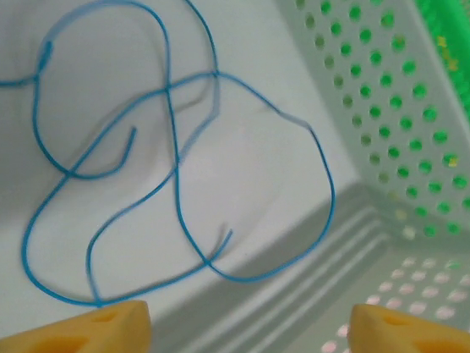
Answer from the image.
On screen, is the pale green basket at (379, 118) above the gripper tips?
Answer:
yes
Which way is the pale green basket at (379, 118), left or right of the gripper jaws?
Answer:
right
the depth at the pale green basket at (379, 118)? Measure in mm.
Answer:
about 216 millimetres
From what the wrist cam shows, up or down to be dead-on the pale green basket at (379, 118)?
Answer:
up
